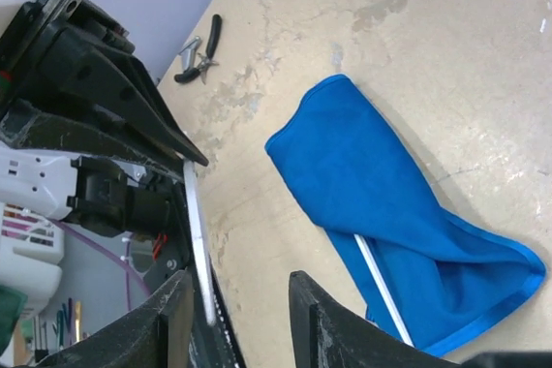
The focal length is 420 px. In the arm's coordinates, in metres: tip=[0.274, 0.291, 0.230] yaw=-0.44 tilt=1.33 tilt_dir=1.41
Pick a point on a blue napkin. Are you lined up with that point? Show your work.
Blue napkin: pixel (464, 275)
Going straight down, the gripper lands at: (450, 314)
Gap right in the image ≈ 0.004 m
Gap up in the image ≈ 0.027 m
Image right, in the arm's axes = (cos(yaw), sin(yaw)) = (cos(-0.44), sin(-0.44)) = (0.905, -0.426)
Image up, in the arm's axes = (-sin(yaw), cos(yaw)) = (0.426, 0.905)
Move = gap right · image right + gap up · image up = 0.004 · (0.905, -0.426) + 0.027 · (0.426, 0.905) = (0.015, 0.023) m
Target = tip + move = (0.274, 0.291) + (0.015, 0.023) = (0.289, 0.314) m
Distance to move = √(0.015² + 0.023²) = 0.027 m
Lined up (within 0.02 m)? 0.027 ≥ 0.02, so no
